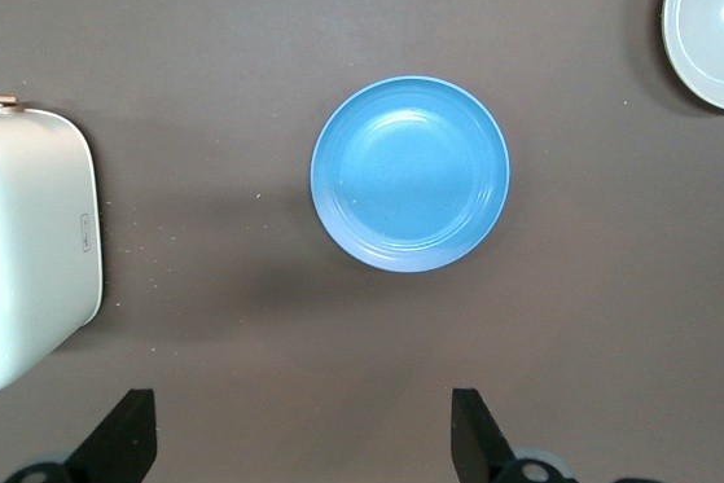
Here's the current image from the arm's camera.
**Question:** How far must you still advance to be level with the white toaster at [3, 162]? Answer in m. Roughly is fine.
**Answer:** 0.22

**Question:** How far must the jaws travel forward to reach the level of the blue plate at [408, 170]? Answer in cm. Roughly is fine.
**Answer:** 36

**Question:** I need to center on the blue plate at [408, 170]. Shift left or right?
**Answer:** right

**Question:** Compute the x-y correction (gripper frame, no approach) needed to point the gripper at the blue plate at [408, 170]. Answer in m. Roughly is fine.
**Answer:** right by 0.08 and up by 0.07

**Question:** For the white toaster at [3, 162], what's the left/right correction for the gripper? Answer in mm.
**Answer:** left by 242

